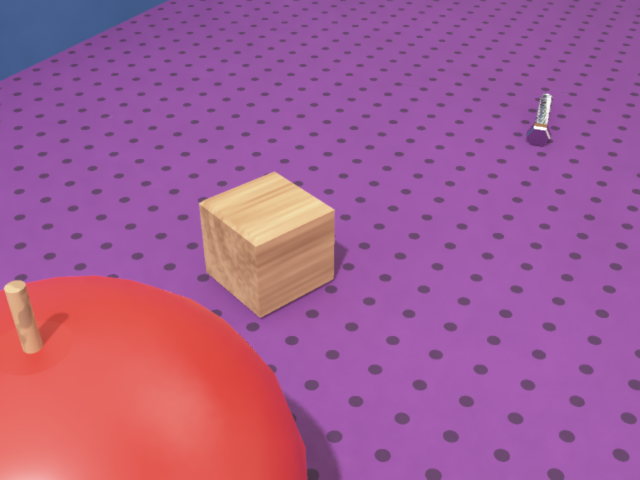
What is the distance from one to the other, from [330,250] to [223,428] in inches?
4.46

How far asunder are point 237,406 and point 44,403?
0.025 metres

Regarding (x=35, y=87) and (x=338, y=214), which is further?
(x=35, y=87)

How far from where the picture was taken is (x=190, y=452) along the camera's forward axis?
0.094 meters

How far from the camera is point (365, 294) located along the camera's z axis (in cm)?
21.2

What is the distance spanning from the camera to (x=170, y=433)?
94 millimetres

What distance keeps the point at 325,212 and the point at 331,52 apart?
0.181 meters

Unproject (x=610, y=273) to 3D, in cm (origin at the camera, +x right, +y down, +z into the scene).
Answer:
(8.5, 1.0, 22.0)

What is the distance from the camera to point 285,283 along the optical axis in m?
0.203

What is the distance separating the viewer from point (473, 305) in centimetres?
20.8

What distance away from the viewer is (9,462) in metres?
0.087

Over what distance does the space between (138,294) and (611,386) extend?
4.89 inches

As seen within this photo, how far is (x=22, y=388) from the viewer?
93 mm

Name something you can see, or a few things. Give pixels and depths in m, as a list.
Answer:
- cube [268, 242]: 0.191 m

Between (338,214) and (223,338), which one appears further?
(338,214)

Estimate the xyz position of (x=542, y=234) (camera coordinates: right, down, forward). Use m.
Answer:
(0.070, -0.002, 0.237)

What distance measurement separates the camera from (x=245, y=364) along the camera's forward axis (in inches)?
4.39

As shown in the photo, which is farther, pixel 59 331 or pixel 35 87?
pixel 35 87
